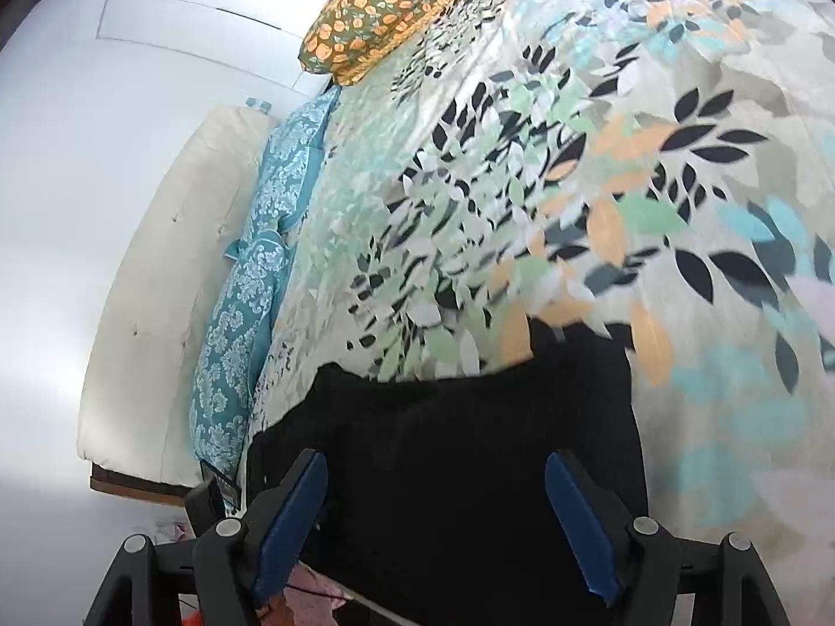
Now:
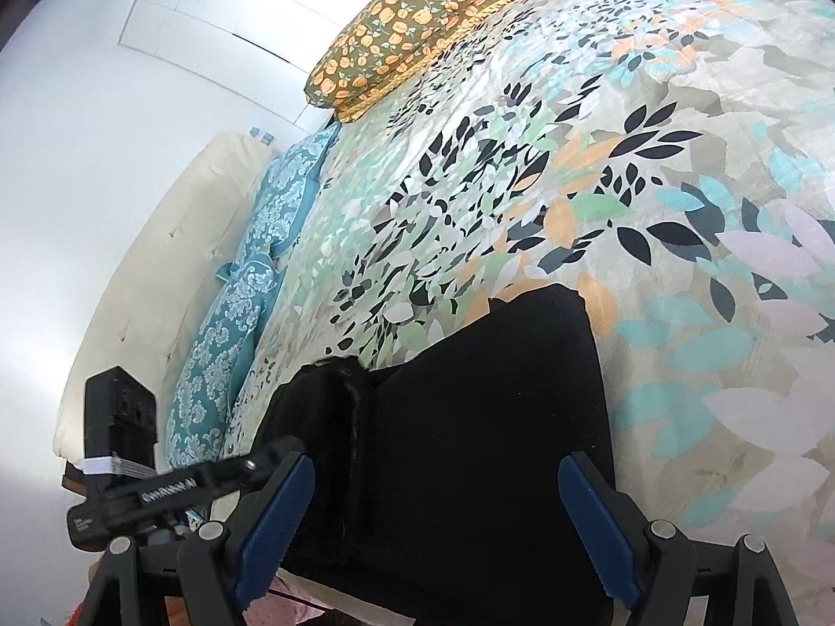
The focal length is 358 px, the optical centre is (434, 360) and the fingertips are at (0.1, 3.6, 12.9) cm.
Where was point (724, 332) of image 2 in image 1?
[783, 402]
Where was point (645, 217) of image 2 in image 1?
[707, 240]
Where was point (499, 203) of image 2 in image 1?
[531, 193]
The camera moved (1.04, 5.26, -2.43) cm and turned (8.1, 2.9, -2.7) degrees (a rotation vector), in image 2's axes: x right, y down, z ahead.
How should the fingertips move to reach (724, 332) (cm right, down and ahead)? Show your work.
Match in image 1: (783, 402)
Lens distortion: too large to triangulate
Estimated depth ≈ 12.6 cm
Right of the camera ≈ 13.6 cm
Down from the camera ≈ -1.3 cm
From the fingertips = (right, down, depth) − fingertips = (13.6, -1.3, 12.6) − (0.1, 3.6, 12.9) = (13.5, -4.9, -0.3) cm
Between the fingers? no
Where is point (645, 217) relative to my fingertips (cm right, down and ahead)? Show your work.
Match in image 1: (707, 240)
Lens distortion: large, but it has little effect on this depth
Corrected for the turn = (707, 240) rotated by (-8.1, -2.9, 2.7) degrees = (675, 309)
Shift in y = 309 − 217 = 92 px
Pixels from centre = 309 − 360 = -51 px
Depth = (focal length × move down − pixels from centre × move ahead) ÷ shift = (358 × 5.26 − (-51) × (-2.43)) ÷ 92 = (1883.08 − 123.93) ÷ 92 = 1759.15 ÷ 92 = 19.1 cm
Right of the camera ≈ 13.9 cm
Down from the camera ≈ -9.4 cm
From the fingertips = (right, down, depth) − fingertips = (13.9, -9.4, 19.1) − (0.1, 3.6, 12.9) = (13.8, -13.0, 6.2) cm
Between the fingers? no
